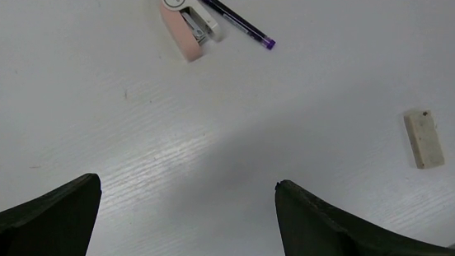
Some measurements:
how long the beige eraser at column 428, row 154 in real life
Answer:
55 mm.
